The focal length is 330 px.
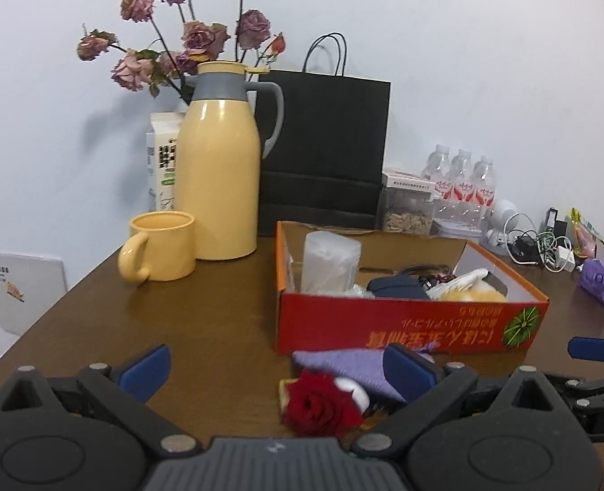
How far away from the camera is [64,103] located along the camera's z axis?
0.65 meters

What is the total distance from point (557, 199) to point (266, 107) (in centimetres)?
83.1

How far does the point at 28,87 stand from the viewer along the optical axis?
61.8 centimetres

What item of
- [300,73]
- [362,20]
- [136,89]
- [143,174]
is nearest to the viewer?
[136,89]

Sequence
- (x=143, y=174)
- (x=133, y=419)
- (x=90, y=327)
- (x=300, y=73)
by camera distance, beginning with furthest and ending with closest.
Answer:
(x=143, y=174)
(x=300, y=73)
(x=90, y=327)
(x=133, y=419)

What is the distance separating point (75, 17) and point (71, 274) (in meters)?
0.74

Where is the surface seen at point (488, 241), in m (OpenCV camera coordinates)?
(0.475, -0.017, 0.755)

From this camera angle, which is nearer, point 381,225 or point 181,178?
point 181,178

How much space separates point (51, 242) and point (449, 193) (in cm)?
106.2

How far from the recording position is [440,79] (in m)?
0.66

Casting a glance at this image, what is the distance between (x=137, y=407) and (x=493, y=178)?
0.85m

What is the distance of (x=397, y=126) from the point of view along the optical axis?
0.70 m

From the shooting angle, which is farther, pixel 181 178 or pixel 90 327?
pixel 181 178

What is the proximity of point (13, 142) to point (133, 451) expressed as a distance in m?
1.06

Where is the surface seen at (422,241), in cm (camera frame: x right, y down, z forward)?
(19.7, -0.9, 52.3)

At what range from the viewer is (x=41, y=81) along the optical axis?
2.028ft

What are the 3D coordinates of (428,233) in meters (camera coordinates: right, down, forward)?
(0.255, -0.025, 0.638)

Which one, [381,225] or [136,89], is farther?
[381,225]

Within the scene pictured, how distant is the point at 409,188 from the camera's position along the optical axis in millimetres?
588

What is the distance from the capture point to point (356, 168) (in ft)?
2.03

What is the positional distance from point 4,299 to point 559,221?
1.78 meters

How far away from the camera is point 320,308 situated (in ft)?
0.95

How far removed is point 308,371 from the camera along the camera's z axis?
0.765 feet
